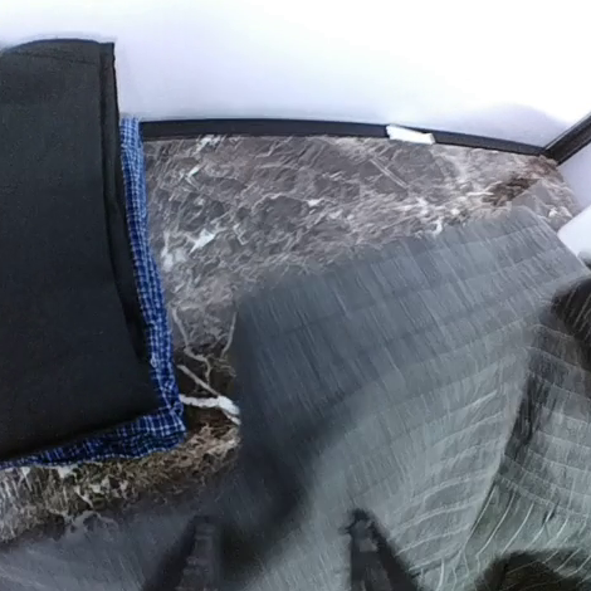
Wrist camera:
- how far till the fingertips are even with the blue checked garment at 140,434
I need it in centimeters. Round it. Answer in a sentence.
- The blue checked garment at 140,434 lies ahead of the gripper tips, along the gripper axis, by 9 centimeters.
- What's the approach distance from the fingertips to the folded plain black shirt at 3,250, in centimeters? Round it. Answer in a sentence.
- In the gripper's forward direction, the gap from the tips to the folded plain black shirt at 3,250 measures 7 centimeters.
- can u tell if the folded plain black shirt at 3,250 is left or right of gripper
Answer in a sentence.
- Horizontally, the folded plain black shirt at 3,250 is offset from the gripper to the left.
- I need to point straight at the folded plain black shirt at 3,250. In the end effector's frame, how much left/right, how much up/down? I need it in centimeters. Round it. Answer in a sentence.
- The sideways and vertical offset from the gripper's axis to the folded plain black shirt at 3,250 is 11 centimeters to the left and 5 centimeters up.
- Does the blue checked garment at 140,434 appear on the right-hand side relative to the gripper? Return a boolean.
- false
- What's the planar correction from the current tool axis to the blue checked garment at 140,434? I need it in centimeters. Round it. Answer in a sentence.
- The in-plane displacement from the gripper axis to the blue checked garment at 140,434 amounts to 7 centimeters to the left and 5 centimeters down.
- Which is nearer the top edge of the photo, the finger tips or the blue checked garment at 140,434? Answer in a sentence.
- The blue checked garment at 140,434 is nearer the top of the photo than the finger tips.
